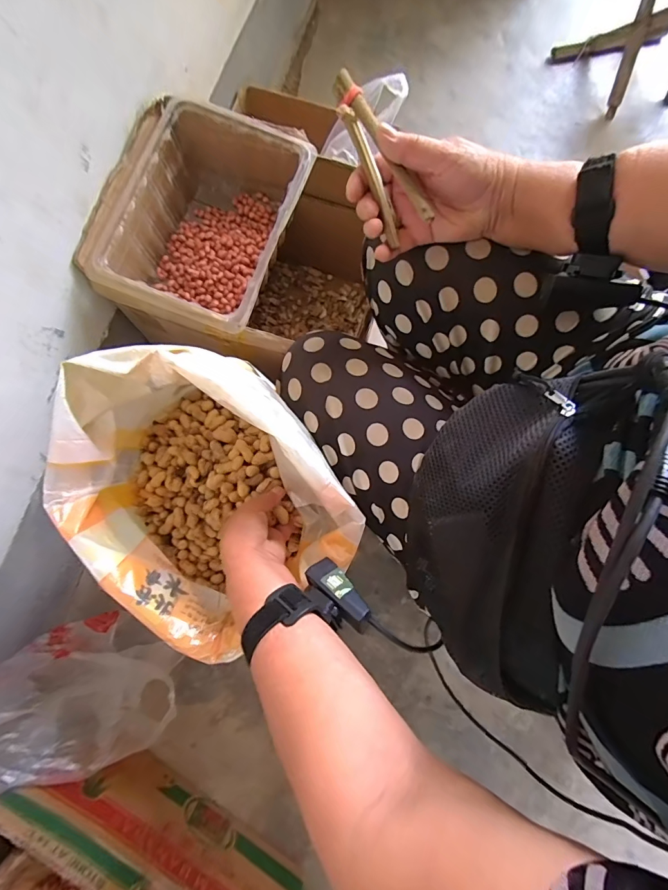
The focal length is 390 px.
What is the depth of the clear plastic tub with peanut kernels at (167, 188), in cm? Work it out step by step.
Edges: (234, 111), (149, 314)
True span ≈ 34.5 cm
Span in the image = √((234 - 149)² + (314 - 111)²) = 220 px
Depth = focal length · true span / span in the image = 390 · 34.5 / 220 = 61.2 cm
